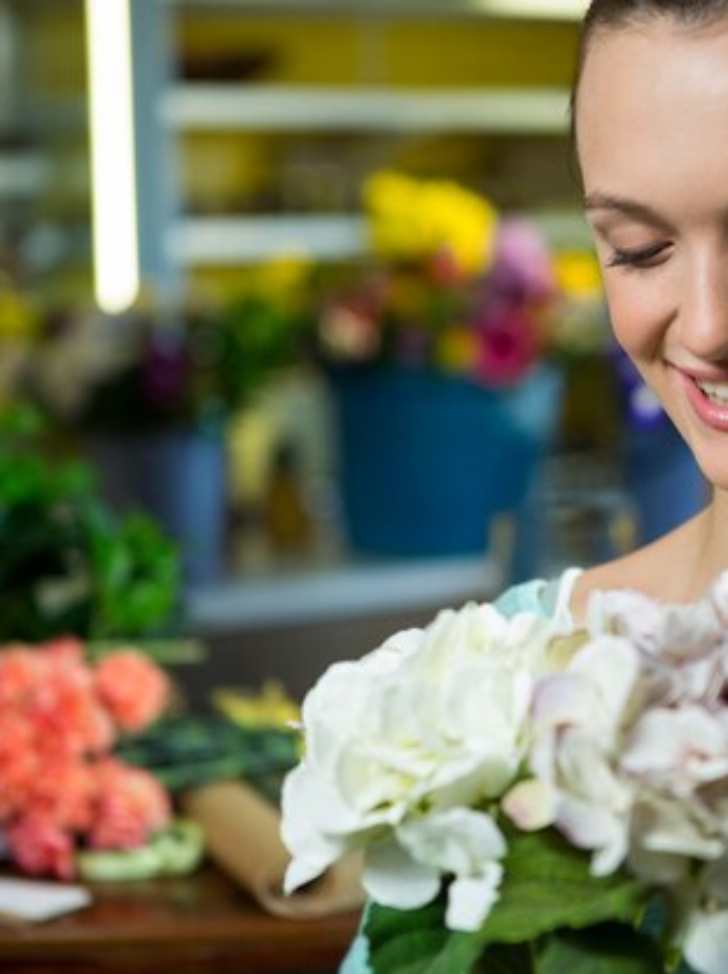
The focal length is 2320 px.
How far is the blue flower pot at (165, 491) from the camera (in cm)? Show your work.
Edge pixels: (191, 428), (191, 586)
Physical span ≈ 24.6 cm
Span in pixels = 586 − 428 = 158 px
Depth = focal length × physical span / span in pixels = 2320 × 24.6 / 158 = 361.2 cm
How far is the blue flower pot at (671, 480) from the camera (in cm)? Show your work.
Edge pixels: (631, 422), (662, 535)
Physical span ≈ 13.1 cm
Span in pixels = √((662 − 631)² + (535 − 422)²) = 117 px
Depth = focal length × physical span / span in pixels = 2320 × 13.1 / 117 = 259.8 cm
